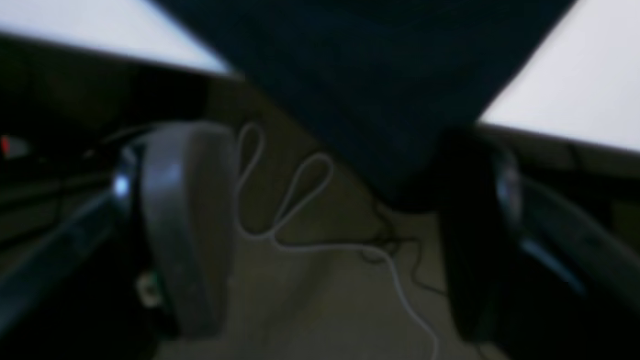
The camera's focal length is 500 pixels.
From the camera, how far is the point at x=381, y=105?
It's roughly 0.178 m from the lens.
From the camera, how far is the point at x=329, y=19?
It's roughly 0.173 m from the lens.
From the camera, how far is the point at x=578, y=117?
It's roughly 0.187 m from the lens.
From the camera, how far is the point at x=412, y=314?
It's roughly 0.992 m from the lens.
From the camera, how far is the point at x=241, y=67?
It's roughly 0.171 m from the lens.
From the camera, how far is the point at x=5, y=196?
It's roughly 0.344 m from the lens.
